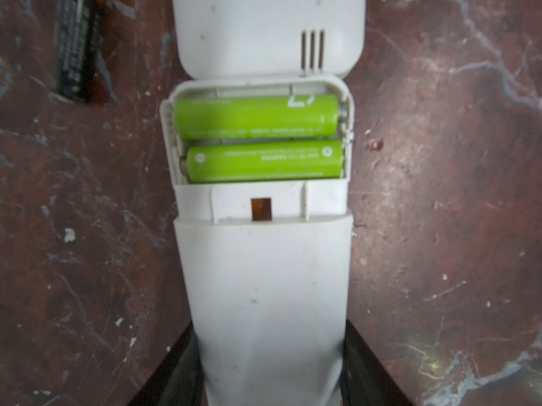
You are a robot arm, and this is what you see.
depth from camera for the spot at pixel (422, 357)
Give it in centimeters.
10.4
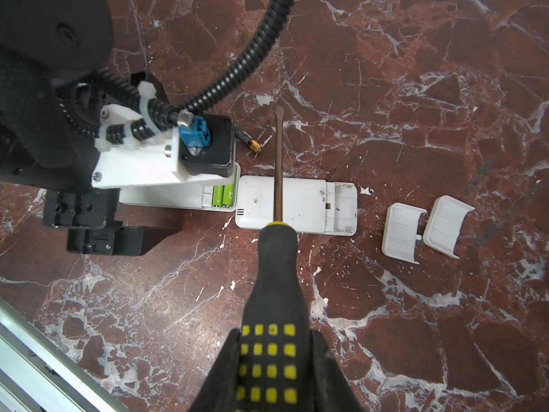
depth from camera for the spot at pixel (420, 179)
Give it in centimeters.
26.6
